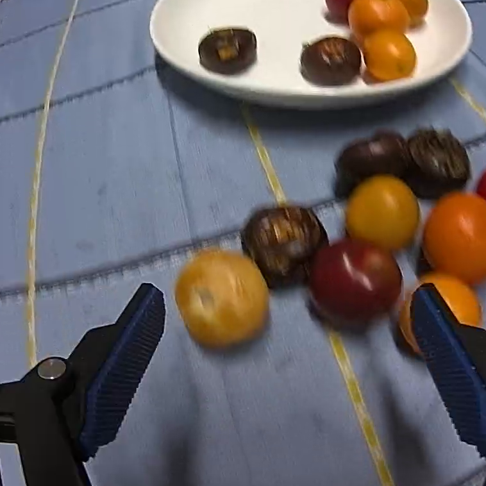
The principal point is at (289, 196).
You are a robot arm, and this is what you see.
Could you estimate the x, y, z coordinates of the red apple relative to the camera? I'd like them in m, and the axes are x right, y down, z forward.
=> (0.027, 0.037, 0.154)
